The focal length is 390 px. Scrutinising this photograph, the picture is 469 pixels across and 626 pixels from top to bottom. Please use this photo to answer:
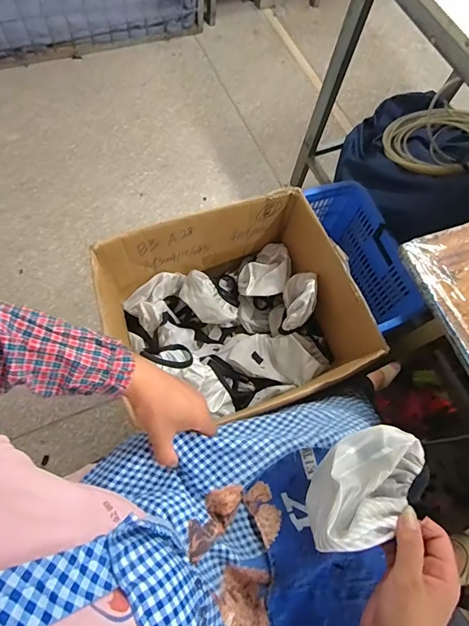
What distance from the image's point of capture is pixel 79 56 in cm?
159.0

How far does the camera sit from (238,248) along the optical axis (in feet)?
2.629

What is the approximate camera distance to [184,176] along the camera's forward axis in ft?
4.664

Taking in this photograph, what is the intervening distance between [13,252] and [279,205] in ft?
3.145

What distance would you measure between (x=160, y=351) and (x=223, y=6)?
189.2cm

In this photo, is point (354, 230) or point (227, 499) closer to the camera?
point (227, 499)

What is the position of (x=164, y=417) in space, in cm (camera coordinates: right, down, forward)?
(-7.6, 11.4, 42.4)

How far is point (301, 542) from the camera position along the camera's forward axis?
17.64 inches

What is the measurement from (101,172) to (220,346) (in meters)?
0.938

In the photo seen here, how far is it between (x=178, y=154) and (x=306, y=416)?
1.232 meters

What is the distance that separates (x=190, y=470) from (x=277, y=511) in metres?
0.124

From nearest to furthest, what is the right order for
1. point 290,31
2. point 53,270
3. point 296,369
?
1. point 296,369
2. point 53,270
3. point 290,31

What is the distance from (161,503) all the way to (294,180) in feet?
3.997

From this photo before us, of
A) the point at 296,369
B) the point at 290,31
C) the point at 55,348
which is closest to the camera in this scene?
the point at 55,348

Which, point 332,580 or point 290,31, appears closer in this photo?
point 332,580

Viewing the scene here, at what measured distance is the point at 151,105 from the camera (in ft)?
5.028

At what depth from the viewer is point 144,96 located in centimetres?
153.5

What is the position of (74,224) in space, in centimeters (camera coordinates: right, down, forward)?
(-54.3, -29.9, 131.5)

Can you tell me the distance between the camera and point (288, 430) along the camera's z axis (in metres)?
0.508

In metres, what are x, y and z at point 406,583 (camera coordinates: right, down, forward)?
(0.146, 0.230, 0.329)

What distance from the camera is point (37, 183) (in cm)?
135.4

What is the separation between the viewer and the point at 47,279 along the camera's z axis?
48.32 inches

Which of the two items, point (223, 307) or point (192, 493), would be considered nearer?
point (192, 493)
